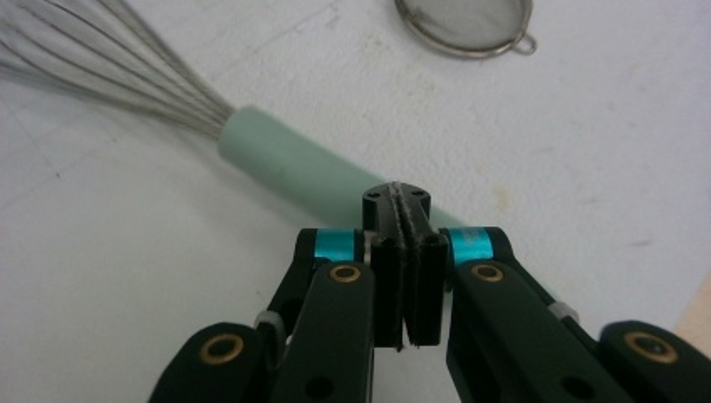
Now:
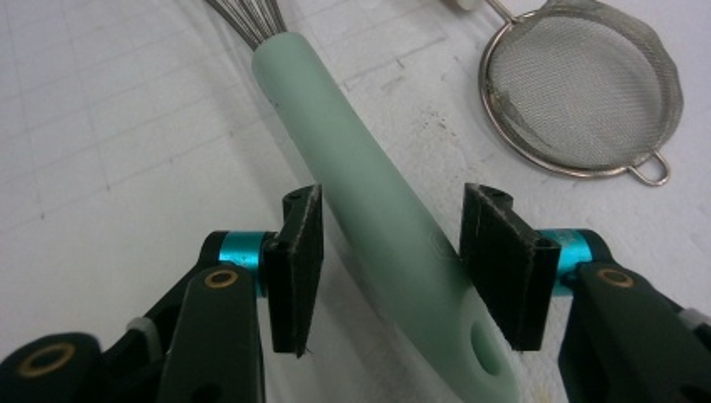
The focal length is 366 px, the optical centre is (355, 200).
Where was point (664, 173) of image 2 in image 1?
[533, 45]
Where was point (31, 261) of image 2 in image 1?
[61, 211]
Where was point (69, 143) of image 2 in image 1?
[62, 115]
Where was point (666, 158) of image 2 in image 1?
[532, 34]
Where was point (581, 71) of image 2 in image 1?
out of view
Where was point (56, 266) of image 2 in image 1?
[88, 209]
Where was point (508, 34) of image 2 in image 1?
out of view
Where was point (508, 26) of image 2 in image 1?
out of view
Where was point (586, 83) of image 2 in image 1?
out of view
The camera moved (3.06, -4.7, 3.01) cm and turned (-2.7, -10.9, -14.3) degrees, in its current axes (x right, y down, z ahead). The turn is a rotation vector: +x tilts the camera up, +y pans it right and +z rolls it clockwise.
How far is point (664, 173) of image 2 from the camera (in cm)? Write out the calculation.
Match in image 1: (533, 45)
Lens distortion: small
Corrected for the turn = (533, 45) rotated by (2.7, 10.9, 14.3) degrees = (676, 68)
Disparity in y = 68 - 173 = -105 px
Pixels from centre = 68 - 200 = -132 px
Depth = (focal length * move down - pixels from centre * move ahead) / disparity = (366 * (-4.7) - (-132) * 3.01) / (-105) = (-1720.2 - (-397.32)) / (-105) = -1322.88 / (-105) = 12.6 cm
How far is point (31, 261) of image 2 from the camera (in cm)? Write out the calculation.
Match in image 1: (61, 211)
Lens distortion: small
Corrected for the turn = (61, 211) rotated by (2.7, 10.9, 14.3) degrees = (167, 137)
Disparity in x = 167 - 31 = 136 px
Pixels from centre = 167 - 355 = -188 px
Depth = (focal length * move right - pixels from centre * move ahead) / disparity = (366 * 3.06 - (-188) * 3.01) / 136 = (1119.96 - (-565.88)) / 136 = 1685.84 / 136 = 12.4 cm
